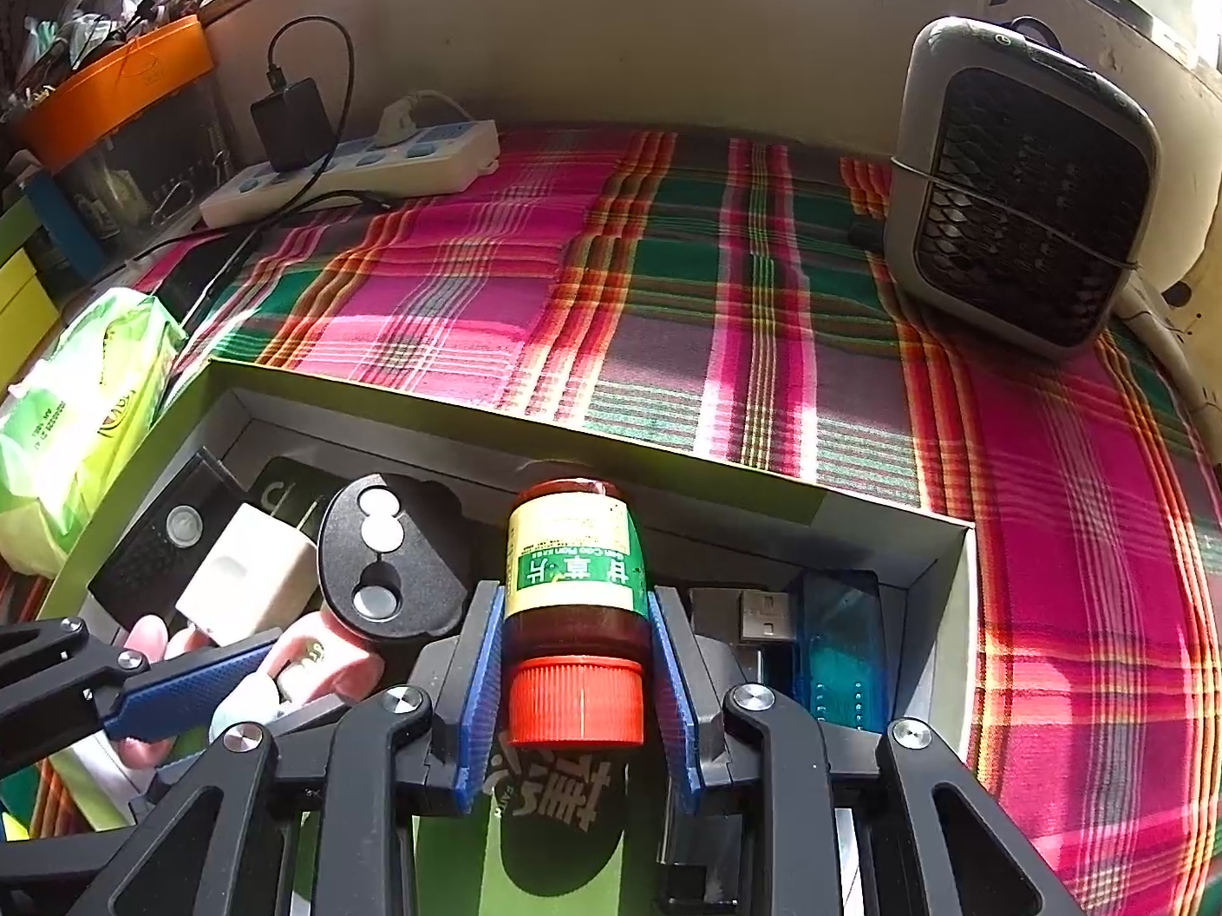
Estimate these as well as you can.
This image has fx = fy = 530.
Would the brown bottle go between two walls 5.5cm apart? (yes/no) Yes
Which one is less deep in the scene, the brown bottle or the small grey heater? The brown bottle
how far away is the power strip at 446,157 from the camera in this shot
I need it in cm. 27.6cm
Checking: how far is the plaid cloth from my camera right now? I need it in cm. 21.1cm
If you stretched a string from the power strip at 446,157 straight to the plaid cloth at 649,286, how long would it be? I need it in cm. 16.7cm
